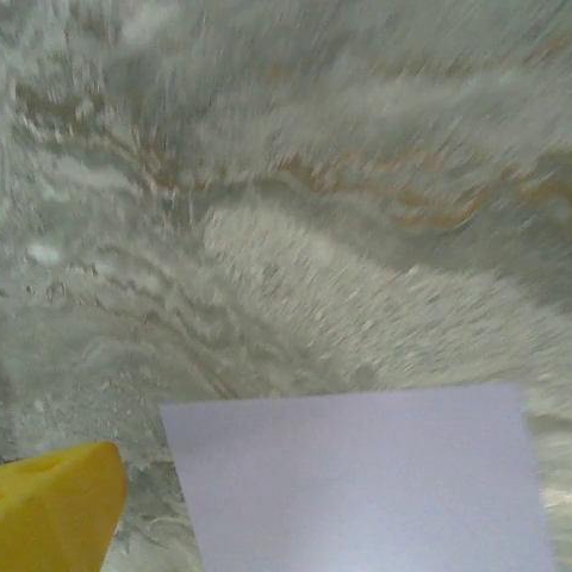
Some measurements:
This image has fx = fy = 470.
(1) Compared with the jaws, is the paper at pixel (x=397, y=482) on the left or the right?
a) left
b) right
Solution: b
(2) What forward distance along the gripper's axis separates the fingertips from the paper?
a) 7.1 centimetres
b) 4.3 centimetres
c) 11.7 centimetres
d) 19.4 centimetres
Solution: a
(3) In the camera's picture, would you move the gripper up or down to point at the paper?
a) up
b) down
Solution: b
